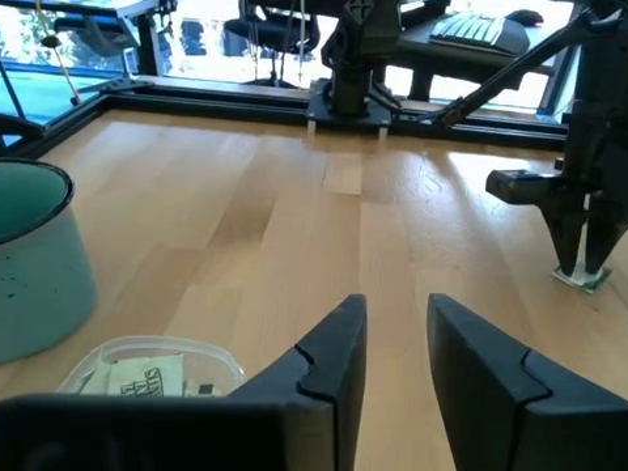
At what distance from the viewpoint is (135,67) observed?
10.030 ft

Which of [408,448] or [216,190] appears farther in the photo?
[216,190]

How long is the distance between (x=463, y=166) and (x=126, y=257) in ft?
1.40

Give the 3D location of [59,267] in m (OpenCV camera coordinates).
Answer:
(-0.160, 0.020, 0.279)

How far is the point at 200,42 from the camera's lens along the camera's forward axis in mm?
2944

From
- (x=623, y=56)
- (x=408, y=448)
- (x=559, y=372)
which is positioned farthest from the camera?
(x=623, y=56)

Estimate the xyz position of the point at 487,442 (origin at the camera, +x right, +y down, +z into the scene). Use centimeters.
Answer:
(2.8, 3.4, 6.6)

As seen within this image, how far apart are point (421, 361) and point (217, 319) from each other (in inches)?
6.02

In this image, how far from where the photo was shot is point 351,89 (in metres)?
0.61

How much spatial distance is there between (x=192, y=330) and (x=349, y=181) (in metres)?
0.28

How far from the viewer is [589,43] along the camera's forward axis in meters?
0.31

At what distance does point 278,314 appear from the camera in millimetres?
328

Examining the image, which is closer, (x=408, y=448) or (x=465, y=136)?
(x=408, y=448)

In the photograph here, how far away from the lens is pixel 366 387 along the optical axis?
10.87 inches

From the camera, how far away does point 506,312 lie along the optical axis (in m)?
0.34

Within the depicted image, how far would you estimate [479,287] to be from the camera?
1.186ft

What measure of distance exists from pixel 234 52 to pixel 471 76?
245.5cm

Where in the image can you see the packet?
(584,276)
